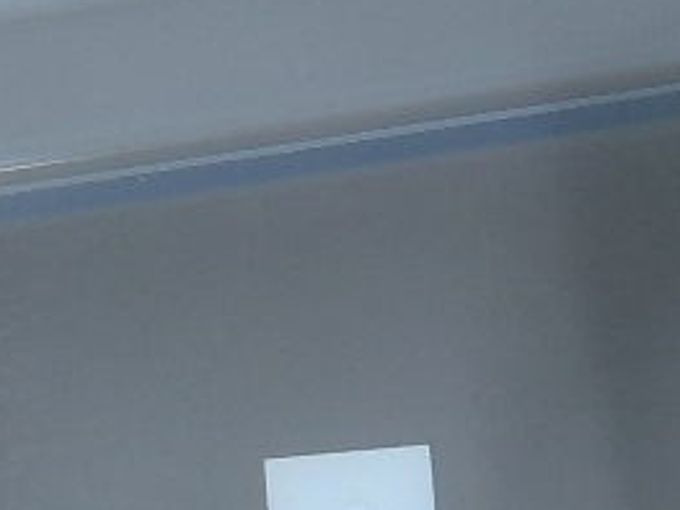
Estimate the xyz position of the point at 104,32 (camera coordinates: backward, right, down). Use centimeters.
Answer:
(-27.1, -5.0, -4.7)

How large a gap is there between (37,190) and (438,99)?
0.372 feet

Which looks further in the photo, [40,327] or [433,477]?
[40,327]

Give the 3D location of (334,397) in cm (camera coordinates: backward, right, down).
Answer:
(-32.4, -0.1, 3.8)

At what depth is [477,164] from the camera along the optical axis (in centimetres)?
32.9

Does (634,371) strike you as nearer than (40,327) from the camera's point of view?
Yes

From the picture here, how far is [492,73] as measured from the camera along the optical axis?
0.319 meters

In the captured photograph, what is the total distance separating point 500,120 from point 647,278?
5.9cm

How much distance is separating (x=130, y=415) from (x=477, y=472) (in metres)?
0.096

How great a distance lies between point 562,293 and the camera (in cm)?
32.0

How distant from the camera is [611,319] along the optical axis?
0.318 metres

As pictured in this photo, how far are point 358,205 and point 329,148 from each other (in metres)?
0.018

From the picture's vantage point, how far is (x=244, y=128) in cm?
33.8

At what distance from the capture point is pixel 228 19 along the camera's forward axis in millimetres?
270

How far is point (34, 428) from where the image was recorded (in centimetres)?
33.4

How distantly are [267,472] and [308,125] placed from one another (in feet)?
0.311

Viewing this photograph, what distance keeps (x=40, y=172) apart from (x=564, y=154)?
0.144 meters

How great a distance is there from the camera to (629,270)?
1.047ft

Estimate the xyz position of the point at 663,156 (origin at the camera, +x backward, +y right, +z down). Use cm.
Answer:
(-32.3, 8.7, -2.7)

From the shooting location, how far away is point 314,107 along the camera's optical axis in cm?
33.1
